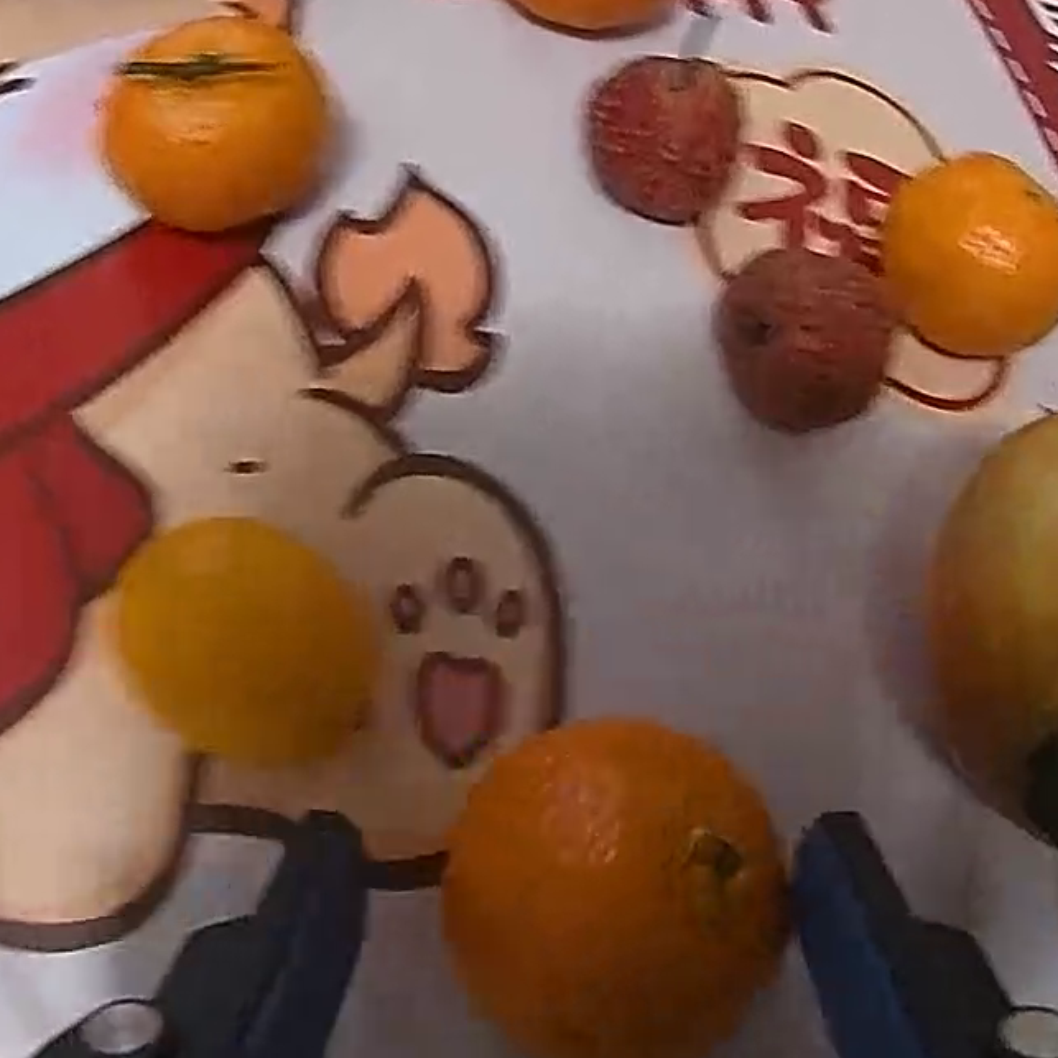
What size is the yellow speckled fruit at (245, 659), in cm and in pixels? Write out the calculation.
Actual size ≈ 3.1 cm
Opposite edges: (245, 519), (245, 762)
Apparent size = 762 - 519 = 243 px
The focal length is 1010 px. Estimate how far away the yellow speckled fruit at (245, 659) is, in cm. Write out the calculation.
Distance = focal length * actual size / apparent size = 1010 * 3.1 / 243 = 12.9 cm
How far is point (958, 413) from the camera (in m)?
0.185
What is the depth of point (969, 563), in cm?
13.1
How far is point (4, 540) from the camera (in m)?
0.142
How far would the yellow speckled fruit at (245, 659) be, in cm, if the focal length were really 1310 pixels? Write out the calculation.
Distance = focal length * actual size / apparent size = 1310 * 3.1 / 243 = 16.7 cm
